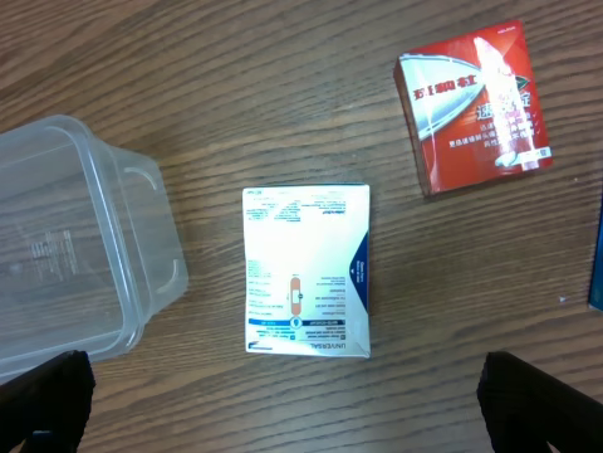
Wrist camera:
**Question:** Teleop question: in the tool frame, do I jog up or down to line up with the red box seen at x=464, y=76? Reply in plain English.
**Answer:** To aim directly at the red box seen at x=464, y=76, the end effector must shift, in its own frame, up.

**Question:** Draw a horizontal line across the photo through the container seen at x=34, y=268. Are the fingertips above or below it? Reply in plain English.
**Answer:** In the photo, the fingertips are below the container seen at x=34, y=268.

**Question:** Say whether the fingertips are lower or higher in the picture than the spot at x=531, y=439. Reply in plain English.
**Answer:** The fingertips are higher in the picture.

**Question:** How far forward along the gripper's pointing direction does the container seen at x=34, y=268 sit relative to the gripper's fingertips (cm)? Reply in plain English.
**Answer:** For the fingertips to be even with the container seen at x=34, y=268, the arm must advance 21.8 centimeters.

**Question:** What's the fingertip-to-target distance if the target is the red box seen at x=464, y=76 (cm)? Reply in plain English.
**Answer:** Measured at the fingertips, my distance to the red box seen at x=464, y=76 is 21.9 centimeters.

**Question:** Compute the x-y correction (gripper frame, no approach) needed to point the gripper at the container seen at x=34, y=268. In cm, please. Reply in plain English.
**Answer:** To line the gripper up with the container seen at x=34, y=268 in its own frame, it should move 20.6 centimeters left and 10.2 centimeters down.

